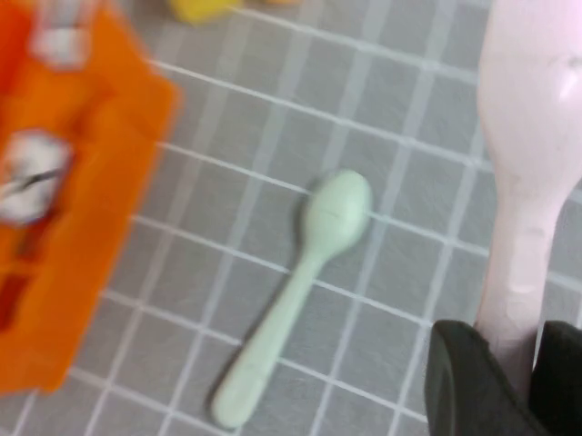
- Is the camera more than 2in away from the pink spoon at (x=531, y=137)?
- Yes.
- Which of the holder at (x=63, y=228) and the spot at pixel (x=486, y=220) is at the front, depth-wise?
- The holder at (x=63, y=228).
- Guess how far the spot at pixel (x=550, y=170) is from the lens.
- 10cm.
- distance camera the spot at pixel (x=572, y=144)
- 10cm.
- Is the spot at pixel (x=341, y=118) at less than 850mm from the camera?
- Yes.
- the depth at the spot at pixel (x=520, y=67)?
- 10cm.
